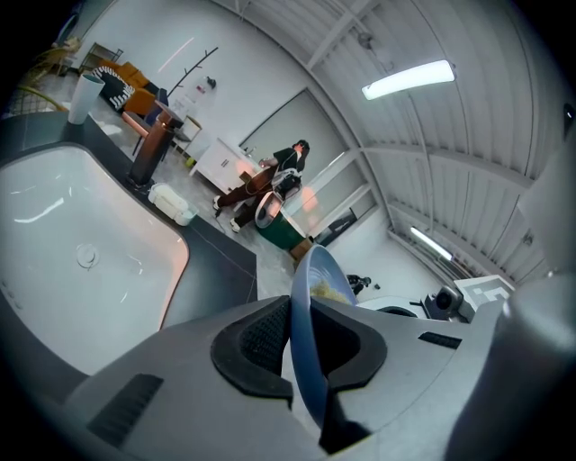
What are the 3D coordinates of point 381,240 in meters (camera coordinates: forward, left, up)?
(4.246, -3.089, -0.385)

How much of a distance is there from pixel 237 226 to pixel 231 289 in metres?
1.713

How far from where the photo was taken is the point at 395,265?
3.559 meters

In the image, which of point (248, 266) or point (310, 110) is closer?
point (248, 266)

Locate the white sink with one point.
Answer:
(82,260)

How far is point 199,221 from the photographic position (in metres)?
0.329

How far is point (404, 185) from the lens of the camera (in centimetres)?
243.9

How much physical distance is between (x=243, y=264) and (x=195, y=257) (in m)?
0.137

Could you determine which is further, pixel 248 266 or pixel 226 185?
pixel 226 185

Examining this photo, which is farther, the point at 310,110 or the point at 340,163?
the point at 340,163

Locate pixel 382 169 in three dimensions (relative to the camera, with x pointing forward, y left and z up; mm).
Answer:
(2760, -2143, 1431)

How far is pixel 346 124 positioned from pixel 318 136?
696 mm

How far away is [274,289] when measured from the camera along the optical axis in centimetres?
164.9

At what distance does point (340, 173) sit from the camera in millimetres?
2945

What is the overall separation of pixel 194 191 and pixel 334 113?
114.70 inches

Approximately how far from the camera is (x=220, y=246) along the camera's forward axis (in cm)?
34.1

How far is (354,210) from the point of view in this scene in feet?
11.851

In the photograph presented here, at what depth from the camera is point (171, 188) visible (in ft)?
0.863
